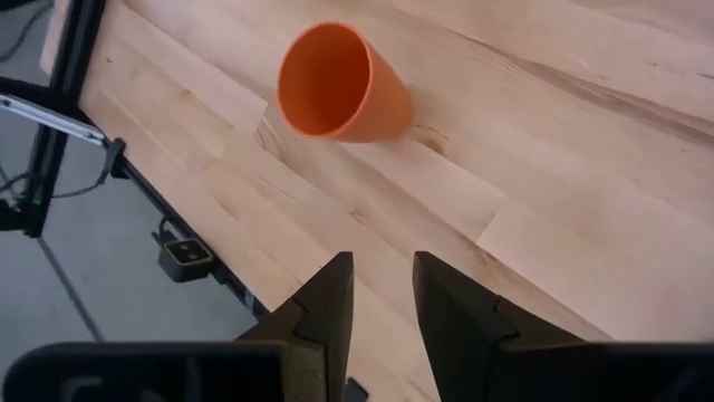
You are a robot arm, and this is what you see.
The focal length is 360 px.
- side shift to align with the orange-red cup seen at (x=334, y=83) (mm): 26 to the left
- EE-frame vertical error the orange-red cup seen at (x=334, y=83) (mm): 44 up
